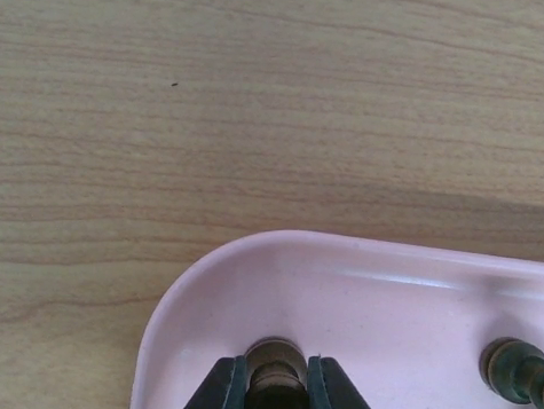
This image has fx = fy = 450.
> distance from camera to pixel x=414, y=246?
roughly 104 mm
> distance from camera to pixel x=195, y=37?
roughly 118 mm
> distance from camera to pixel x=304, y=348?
roughly 111 mm
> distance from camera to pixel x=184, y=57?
roughly 117 mm
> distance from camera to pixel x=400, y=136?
roughly 119 mm
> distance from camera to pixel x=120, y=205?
roughly 114 mm
